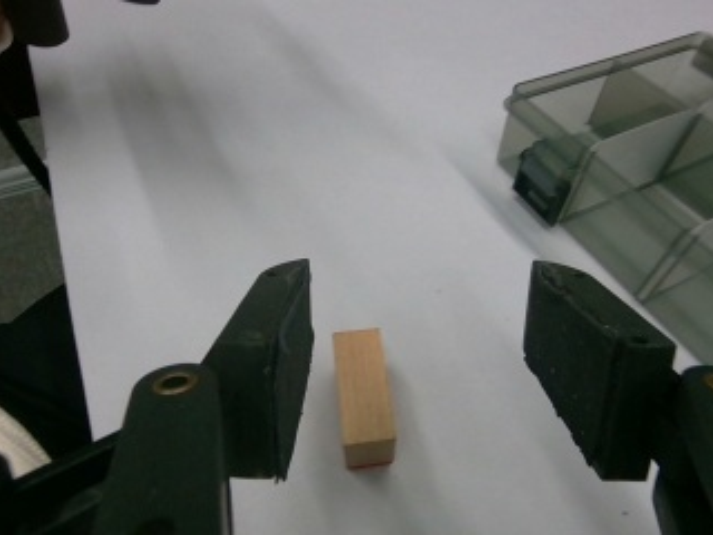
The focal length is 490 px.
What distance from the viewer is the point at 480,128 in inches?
10.15

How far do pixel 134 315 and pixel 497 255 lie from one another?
14.7 centimetres

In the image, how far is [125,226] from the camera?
21.5 cm

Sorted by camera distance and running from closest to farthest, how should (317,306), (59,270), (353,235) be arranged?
(317,306) < (353,235) < (59,270)

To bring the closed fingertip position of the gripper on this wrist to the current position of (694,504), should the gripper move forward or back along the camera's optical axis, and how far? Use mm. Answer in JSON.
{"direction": "back", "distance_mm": 53}

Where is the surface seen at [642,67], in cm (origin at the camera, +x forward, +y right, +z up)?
(23.4, 14.3, 10.0)

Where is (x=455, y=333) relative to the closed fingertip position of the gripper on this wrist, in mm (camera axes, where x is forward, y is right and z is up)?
(68, 23, -18)

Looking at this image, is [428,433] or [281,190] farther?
[281,190]

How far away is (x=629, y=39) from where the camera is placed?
0.32 metres

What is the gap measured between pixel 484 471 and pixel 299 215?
0.13 m

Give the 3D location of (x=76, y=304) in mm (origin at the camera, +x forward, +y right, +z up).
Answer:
(190, -107, -14)

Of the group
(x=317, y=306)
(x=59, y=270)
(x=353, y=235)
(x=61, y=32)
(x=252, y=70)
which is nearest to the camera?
(x=317, y=306)

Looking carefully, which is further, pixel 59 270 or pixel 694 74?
pixel 59 270

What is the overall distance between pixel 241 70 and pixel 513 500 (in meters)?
0.27

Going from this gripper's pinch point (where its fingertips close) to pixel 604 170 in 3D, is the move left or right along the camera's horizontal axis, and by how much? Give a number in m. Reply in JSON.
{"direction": "right", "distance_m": 0.079}

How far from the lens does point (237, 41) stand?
0.31 meters

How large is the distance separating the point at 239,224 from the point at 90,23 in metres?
0.22

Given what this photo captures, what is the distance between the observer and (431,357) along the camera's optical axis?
0.17 meters

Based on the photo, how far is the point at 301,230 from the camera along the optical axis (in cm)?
21.3

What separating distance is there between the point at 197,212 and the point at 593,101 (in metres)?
0.20

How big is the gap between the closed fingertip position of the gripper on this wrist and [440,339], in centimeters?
7.1

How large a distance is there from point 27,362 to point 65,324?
28 mm

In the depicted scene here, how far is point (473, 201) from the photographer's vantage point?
22.3cm

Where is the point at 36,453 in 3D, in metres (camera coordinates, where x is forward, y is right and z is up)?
(0.193, -0.124, -0.072)

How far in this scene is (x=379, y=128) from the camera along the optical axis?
0.26 metres

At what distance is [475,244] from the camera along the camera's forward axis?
207mm

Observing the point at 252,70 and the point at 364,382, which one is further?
the point at 252,70
